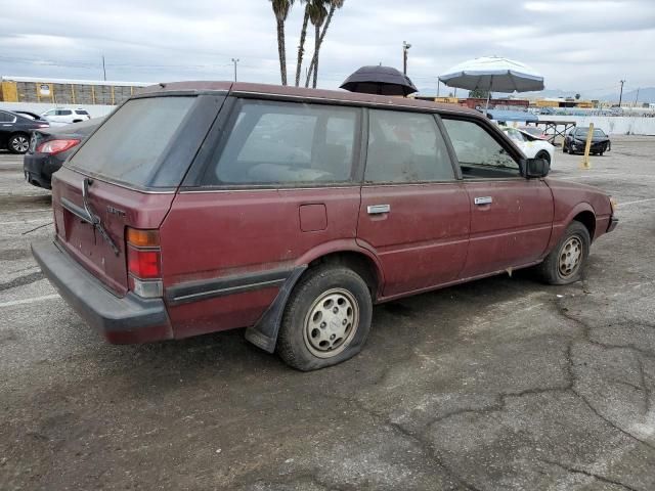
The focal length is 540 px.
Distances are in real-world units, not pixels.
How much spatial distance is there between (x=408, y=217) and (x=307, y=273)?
0.82 metres

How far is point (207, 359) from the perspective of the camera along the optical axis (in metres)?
3.49

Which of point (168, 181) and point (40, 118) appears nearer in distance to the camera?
point (168, 181)

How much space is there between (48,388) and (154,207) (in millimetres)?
1331

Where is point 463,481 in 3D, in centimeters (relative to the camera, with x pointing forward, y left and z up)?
(239, -60, -104)

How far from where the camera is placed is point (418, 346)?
12.4 ft

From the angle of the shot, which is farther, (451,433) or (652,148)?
(652,148)

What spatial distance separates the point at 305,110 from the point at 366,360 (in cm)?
163

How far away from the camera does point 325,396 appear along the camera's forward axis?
3070mm

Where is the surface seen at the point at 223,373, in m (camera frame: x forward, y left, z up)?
(3.31, 0.63, -0.78)

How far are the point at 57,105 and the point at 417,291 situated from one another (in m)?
34.5

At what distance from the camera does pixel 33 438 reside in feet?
8.57

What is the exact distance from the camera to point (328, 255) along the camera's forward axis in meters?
3.28

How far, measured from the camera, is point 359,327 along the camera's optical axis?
3506mm

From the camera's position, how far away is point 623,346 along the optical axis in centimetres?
383

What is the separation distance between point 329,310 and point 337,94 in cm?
133

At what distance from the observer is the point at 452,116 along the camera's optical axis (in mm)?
4020

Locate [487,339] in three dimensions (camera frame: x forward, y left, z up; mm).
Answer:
(3918, -1158, -677)

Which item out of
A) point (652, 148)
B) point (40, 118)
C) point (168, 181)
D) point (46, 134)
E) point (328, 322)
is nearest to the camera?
point (168, 181)

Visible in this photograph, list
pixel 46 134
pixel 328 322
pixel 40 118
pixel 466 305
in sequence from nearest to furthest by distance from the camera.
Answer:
pixel 328 322 → pixel 466 305 → pixel 46 134 → pixel 40 118

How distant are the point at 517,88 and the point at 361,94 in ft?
49.9

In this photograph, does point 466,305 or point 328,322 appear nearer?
point 328,322

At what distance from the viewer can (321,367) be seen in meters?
3.37
